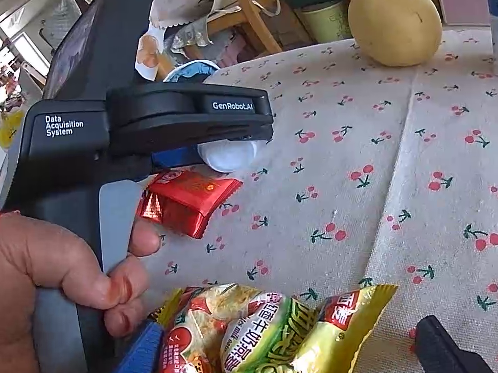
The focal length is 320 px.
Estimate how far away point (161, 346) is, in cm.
10.6
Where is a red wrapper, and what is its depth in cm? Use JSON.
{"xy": [187, 199], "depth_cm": 20.4}
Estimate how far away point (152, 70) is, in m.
1.12
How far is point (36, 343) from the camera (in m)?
0.09
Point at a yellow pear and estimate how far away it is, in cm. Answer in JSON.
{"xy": [395, 24], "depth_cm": 19.2}
